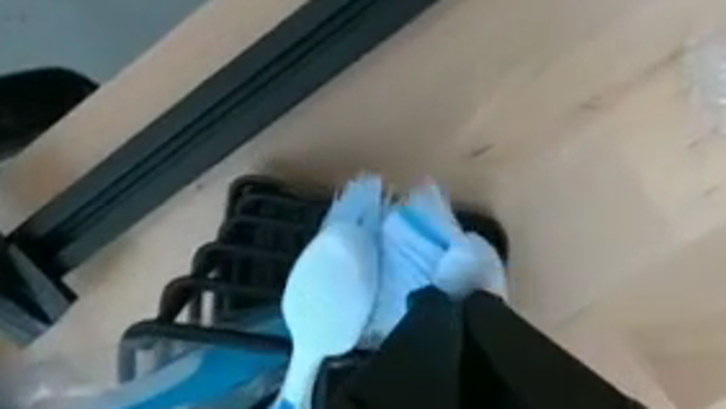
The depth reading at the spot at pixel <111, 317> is 273 mm.
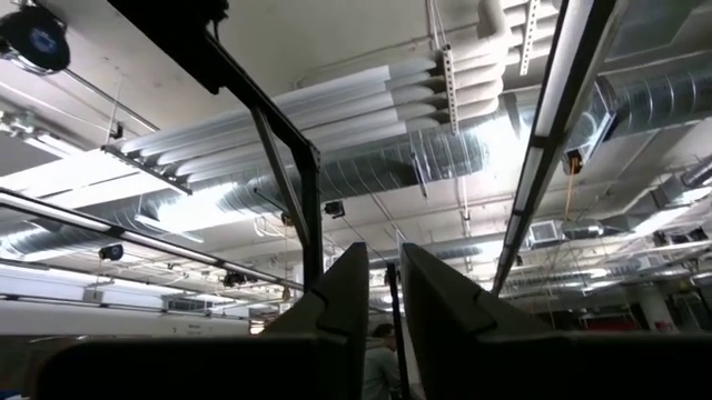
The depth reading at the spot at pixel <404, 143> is 2633 mm.
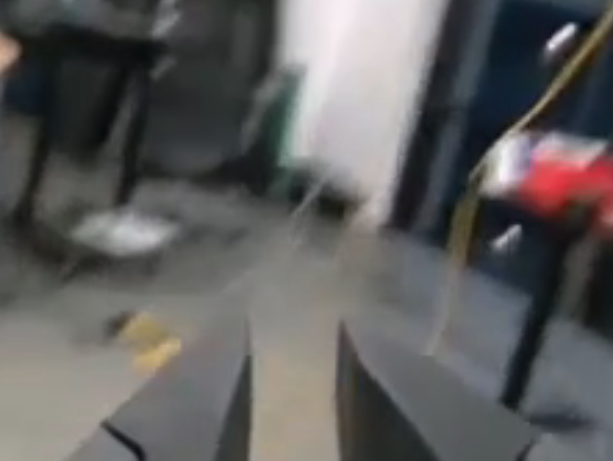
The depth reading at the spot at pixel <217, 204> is 4867 mm.
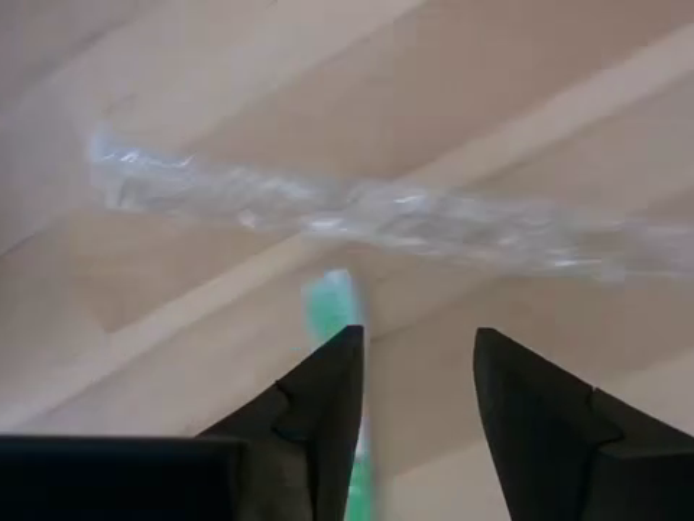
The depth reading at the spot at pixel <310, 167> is 163 mm.
